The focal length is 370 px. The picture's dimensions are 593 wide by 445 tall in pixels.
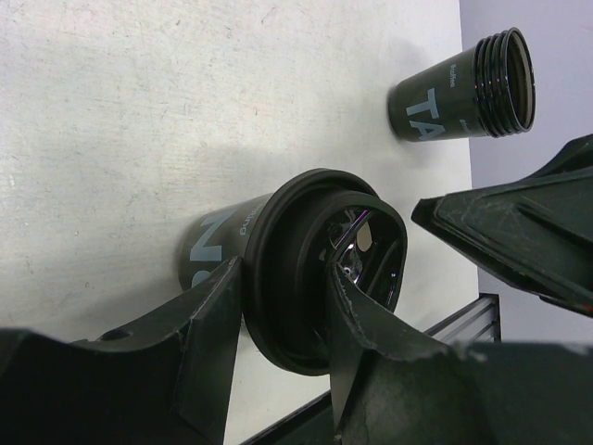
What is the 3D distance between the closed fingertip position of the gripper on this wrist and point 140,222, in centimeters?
9.5

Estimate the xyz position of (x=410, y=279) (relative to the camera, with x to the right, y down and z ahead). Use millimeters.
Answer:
(129, 59, 403)

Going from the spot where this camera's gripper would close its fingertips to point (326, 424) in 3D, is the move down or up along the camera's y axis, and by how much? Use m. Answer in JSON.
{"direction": "down", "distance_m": 0.147}

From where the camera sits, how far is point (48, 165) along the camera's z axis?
0.169 meters

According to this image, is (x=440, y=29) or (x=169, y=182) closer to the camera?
(x=169, y=182)

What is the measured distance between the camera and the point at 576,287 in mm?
153

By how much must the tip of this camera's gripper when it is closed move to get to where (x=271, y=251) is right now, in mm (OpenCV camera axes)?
(-4, -8, -11)

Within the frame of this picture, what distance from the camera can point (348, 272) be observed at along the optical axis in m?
0.155

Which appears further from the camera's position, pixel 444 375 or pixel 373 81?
pixel 373 81

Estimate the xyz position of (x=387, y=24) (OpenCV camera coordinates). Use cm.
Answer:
(9.9, -21.5, 38.5)

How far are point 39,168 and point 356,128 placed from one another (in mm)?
254

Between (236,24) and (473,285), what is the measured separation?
474 mm

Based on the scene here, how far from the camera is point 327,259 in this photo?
5.63 inches

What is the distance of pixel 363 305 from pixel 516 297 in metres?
0.596

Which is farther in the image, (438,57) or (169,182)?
(438,57)

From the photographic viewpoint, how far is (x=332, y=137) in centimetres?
31.3

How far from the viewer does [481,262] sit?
185 mm

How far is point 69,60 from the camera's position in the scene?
17.6 centimetres

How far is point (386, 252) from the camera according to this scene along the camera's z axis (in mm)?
164

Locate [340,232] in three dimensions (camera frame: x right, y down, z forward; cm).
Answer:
(1.9, 0.2, 14.8)

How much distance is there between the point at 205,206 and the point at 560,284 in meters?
0.188

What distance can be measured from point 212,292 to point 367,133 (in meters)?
0.285

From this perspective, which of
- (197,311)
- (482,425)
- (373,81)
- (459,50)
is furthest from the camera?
(459,50)

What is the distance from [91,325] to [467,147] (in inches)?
20.71

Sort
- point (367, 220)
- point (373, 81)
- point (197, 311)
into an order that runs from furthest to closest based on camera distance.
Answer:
point (373, 81) → point (367, 220) → point (197, 311)

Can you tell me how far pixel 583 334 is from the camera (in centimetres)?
52.1

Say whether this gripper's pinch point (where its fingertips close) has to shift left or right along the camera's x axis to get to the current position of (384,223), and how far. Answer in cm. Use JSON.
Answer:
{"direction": "right", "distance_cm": 4.5}
